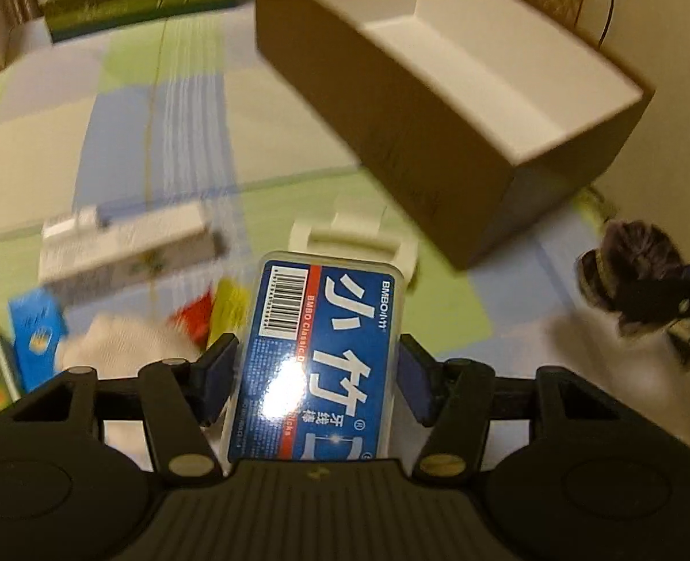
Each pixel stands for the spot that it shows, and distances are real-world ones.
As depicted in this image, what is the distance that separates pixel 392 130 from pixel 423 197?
55 mm

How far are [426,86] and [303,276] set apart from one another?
0.169 m

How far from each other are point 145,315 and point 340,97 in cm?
23.5

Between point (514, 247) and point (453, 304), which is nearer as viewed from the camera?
point (453, 304)

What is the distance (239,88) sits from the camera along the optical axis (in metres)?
0.403

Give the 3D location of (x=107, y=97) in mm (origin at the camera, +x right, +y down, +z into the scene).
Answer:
(-256, -193, 380)

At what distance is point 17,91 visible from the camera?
37.4 centimetres

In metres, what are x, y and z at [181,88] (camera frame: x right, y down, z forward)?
(-0.171, -0.200, 0.395)

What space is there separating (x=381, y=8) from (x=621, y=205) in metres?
0.682

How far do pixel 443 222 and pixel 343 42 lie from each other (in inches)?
6.18

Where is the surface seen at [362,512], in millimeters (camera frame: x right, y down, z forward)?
(3, 33, 54)

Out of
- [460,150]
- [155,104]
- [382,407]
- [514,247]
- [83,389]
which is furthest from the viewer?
[155,104]

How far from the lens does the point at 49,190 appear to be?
1.044 feet

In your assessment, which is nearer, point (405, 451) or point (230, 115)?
point (405, 451)

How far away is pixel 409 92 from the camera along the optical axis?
262 millimetres

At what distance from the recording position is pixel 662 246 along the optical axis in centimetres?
18.0

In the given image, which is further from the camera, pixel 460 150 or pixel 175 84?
pixel 175 84

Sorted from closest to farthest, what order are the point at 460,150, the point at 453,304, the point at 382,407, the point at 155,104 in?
1. the point at 382,407
2. the point at 460,150
3. the point at 453,304
4. the point at 155,104

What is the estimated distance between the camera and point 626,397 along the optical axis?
281mm

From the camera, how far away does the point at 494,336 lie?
0.301 m

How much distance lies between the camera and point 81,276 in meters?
0.255

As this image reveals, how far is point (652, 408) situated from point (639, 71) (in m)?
0.711

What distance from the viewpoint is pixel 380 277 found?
0.149 metres
